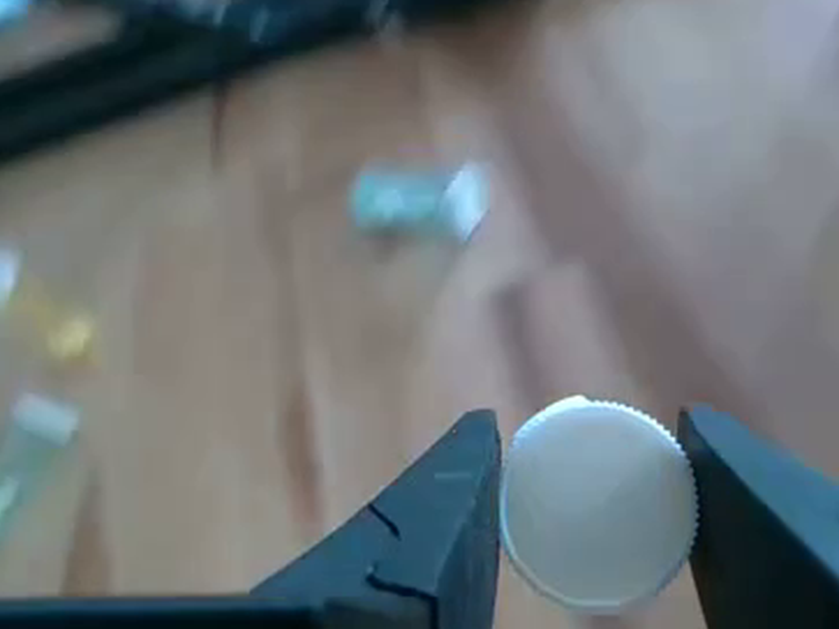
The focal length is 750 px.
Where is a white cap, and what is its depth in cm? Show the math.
Pixel: (599, 500)
Endpoints: (589, 613), (608, 404)
Size in the image = √((608 − 589)² + (613 − 404)²) = 210 px
True size ≈ 2.5 cm
Depth = focal length × true size ÷ size in the image = 750 × 2.5 ÷ 210 = 8.9 cm
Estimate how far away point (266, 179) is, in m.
0.417
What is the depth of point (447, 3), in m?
0.465
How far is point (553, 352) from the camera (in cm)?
32.2
